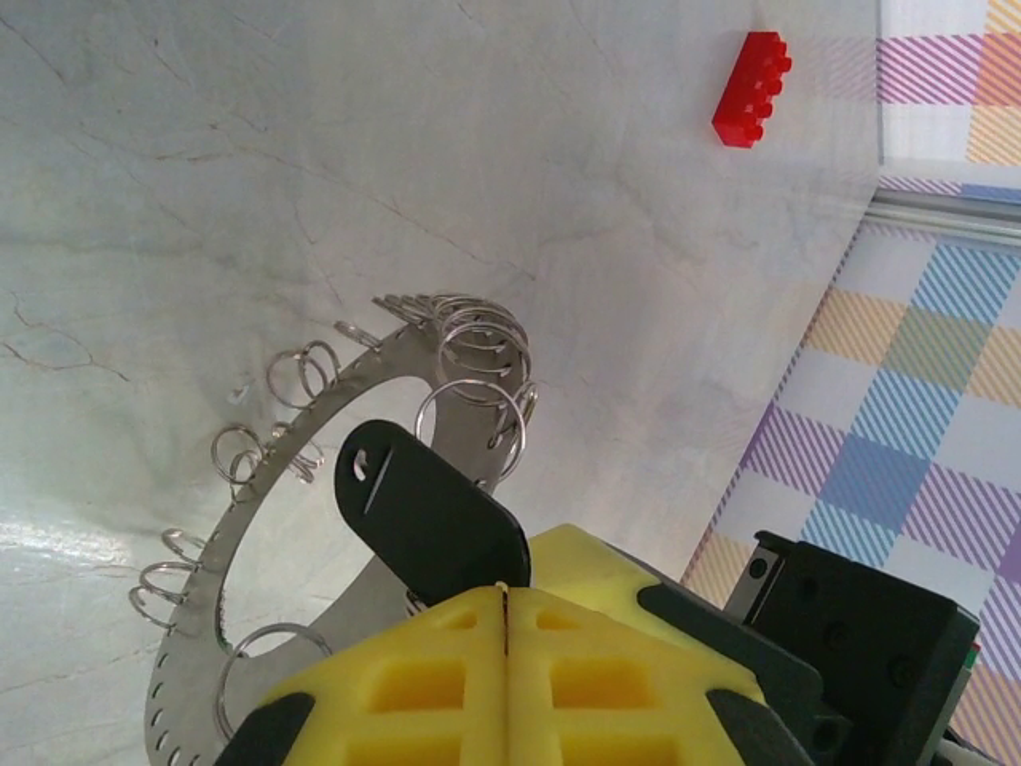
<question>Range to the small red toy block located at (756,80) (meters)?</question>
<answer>0.399</answer>
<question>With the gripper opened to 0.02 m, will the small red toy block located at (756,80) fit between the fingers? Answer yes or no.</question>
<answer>No.</answer>
